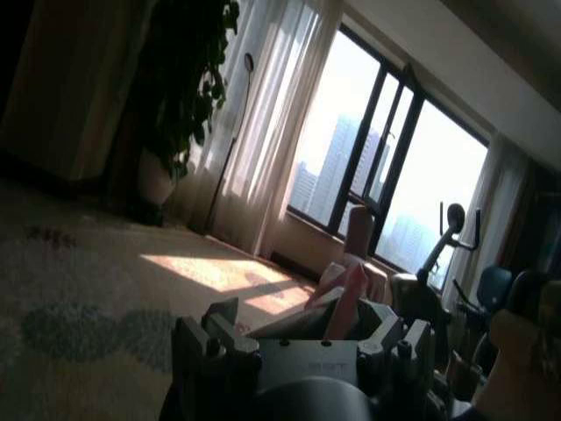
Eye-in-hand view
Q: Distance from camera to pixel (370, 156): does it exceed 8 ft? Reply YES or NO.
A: YES
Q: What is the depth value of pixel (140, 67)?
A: ~7 ft
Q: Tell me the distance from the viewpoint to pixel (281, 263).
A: ~11 ft
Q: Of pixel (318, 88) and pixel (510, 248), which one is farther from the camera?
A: pixel (510, 248)
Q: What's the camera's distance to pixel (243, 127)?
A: ~10 ft
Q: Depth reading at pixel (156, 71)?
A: ~7 ft
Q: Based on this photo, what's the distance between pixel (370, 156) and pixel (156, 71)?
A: ~8 ft
